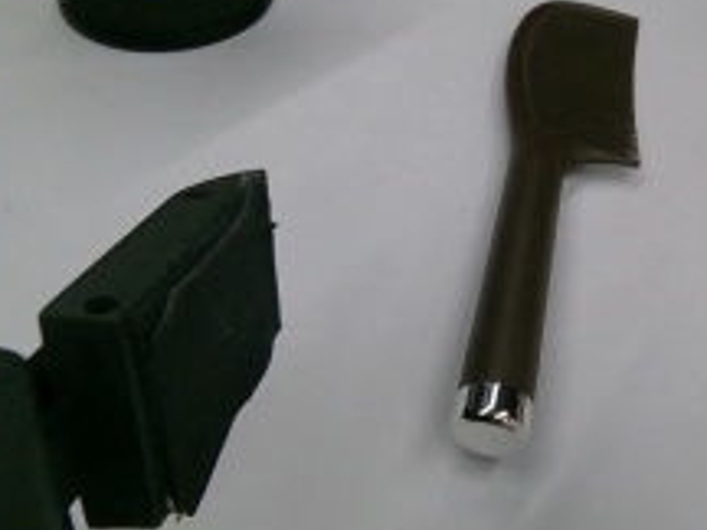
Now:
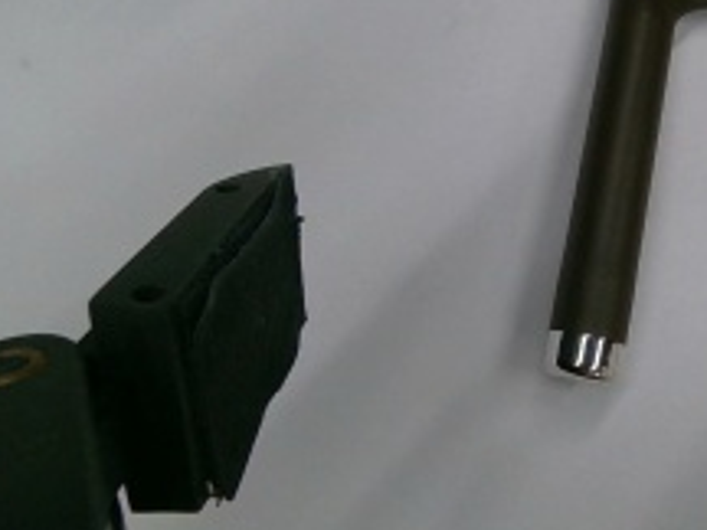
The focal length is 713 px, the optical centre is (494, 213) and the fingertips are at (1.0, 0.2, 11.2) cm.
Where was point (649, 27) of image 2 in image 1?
[542, 166]
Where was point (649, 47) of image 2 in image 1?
[542, 177]
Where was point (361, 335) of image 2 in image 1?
[296, 408]
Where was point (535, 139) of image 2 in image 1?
[447, 260]
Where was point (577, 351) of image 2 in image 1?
[487, 401]
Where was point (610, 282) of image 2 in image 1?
[515, 334]
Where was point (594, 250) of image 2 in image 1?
[498, 314]
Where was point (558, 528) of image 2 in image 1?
out of view
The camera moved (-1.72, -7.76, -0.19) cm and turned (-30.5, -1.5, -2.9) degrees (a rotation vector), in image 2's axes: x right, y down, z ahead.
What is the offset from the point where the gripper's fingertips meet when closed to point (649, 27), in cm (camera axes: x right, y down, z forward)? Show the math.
In image 1: (542, 166)
Lens distortion: small
Without the rotation = (542, 166) rotated by (30.5, 1.5, 2.9) degrees = (587, -269)
Parallax in y = -269 - 27 = -296 px
Pixels from centre = -269 - 213 = -482 px
Depth = (focal length · move down - pixels from centre · move ahead) / parallax = (713 · (-7.76) - (-482) · (-0.19)) / (-296) = (-5532.88 - 91.58) / (-296) = -5624.46 / (-296) = 19.0 cm
Right of the camera = (x - centre x) · depth / focal length = (649 - 494) · 19.0 / 713 = 4.1 cm
Down from the camera = (y - centre y) · depth / focal length = (27 - 213) · 19.0 / 713 = -5.0 cm
Offset = (right, down, depth) - fingertips = (4.1, -5.0, 19.0) - (1.0, 0.2, 11.2) = (3.1, -5.2, 7.8) cm
Between the fingers? no
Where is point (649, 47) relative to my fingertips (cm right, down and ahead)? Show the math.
In image 1: (542, 177)
Lens distortion: small
Without the rotation = (542, 177) rotated by (30.5, 1.5, 2.9) degrees = (586, -254)
Parallax in y = -254 - 47 = -301 px
Pixels from centre = -254 - 213 = -467 px
Depth = (focal length · move down - pixels from centre · move ahead) / parallax = (713 · (-7.76) - (-467) · (-0.19)) / (-301) = (-5532.88 - 88.73) / (-301) = -5621.61 / (-301) = 18.7 cm
Right of the camera = (x - centre x) · depth / focal length = (649 - 494) · 18.7 / 713 = 4.1 cm
Down from the camera = (y - centre y) · depth / focal length = (47 - 213) · 18.7 / 713 = -4.4 cm
Offset = (right, down, depth) - fingertips = (4.1, -4.4, 18.7) - (1.0, 0.2, 11.2) = (3.1, -4.6, 7.5) cm
Between the fingers? no
